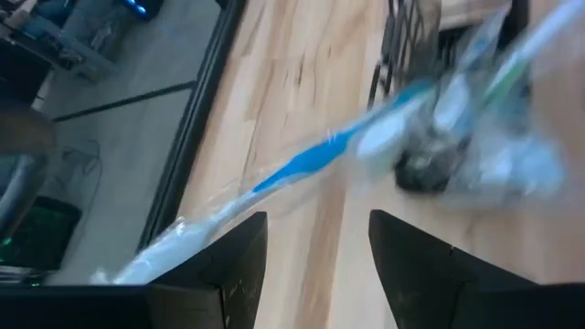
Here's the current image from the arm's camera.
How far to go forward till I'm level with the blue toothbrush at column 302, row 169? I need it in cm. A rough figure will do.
approx. 3 cm
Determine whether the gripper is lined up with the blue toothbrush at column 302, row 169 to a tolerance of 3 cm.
yes
